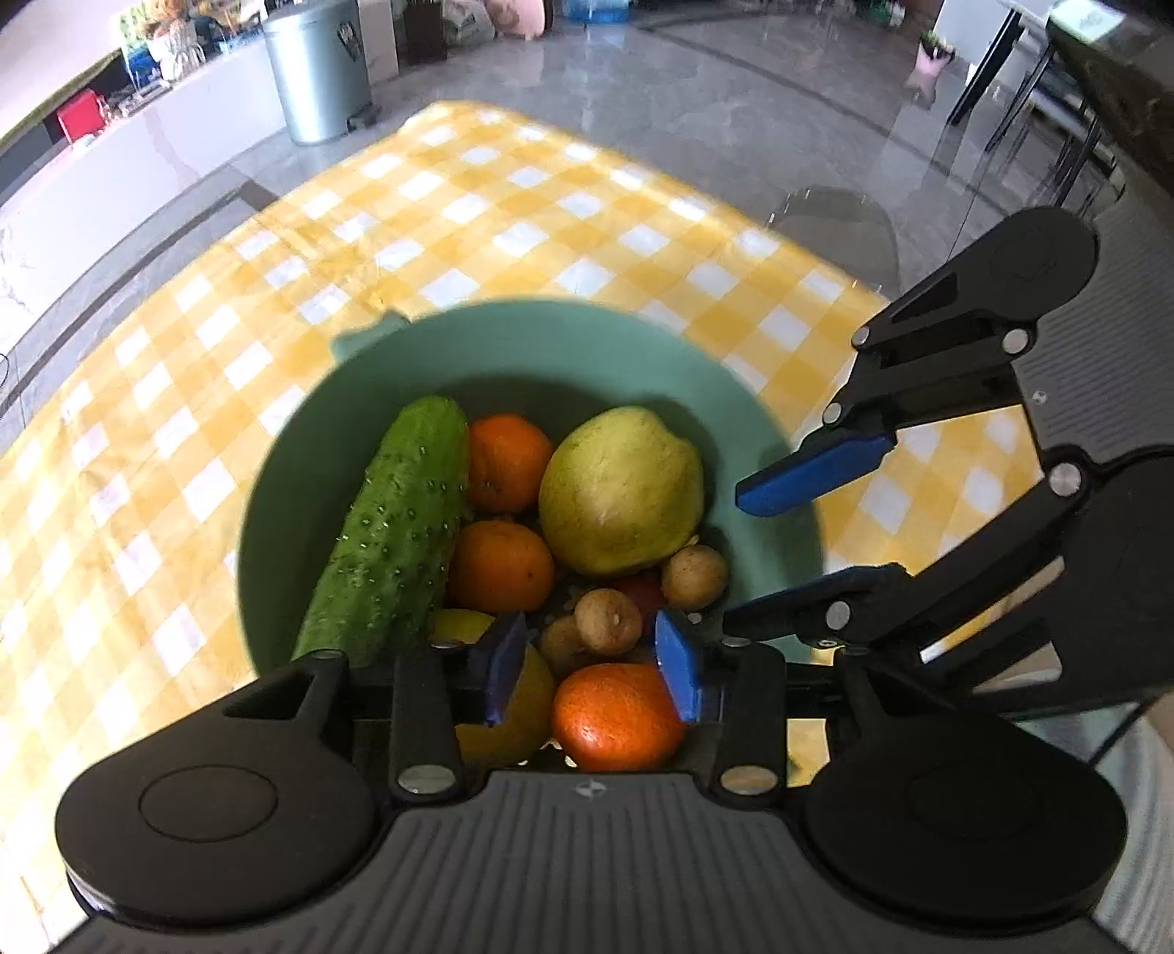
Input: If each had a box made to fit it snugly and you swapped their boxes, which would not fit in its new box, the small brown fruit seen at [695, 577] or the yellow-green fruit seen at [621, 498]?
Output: the yellow-green fruit
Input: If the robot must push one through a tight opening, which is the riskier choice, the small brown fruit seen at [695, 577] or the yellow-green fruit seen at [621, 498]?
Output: the yellow-green fruit
